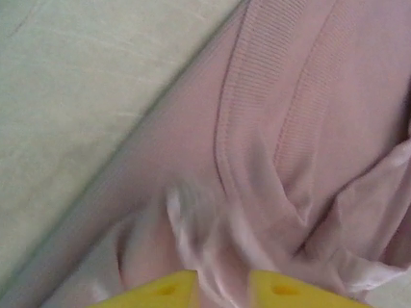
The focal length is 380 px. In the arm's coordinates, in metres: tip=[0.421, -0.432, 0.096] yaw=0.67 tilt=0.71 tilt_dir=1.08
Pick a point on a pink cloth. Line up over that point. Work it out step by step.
Pink cloth: pixel (332, 108)
Going straight down, the gripper lands at: (114, 214)
Gap right in the picture ≈ 0.128 m
Gap up in the picture ≈ 0.033 m
Picture right, in the arm's axes = (cos(yaw), sin(yaw)) = (cos(0.67), sin(0.67)) = (0.784, 0.621)
Picture up, in the arm's axes = (-sin(yaw), cos(yaw)) = (-0.621, 0.784)
Move = gap right × picture right + gap up × picture up = 0.128 × (0.784, 0.621) + 0.033 × (-0.621, 0.784) = (0.080, 0.105) m
New position = tip + move = (0.421, -0.432) + (0.080, 0.105) = (0.501, -0.327) m
Length of the move = √(0.080² + 0.105²) = 0.132 m
Lined up already (within 0.02 m)? 0.132 ≥ 0.02, so no
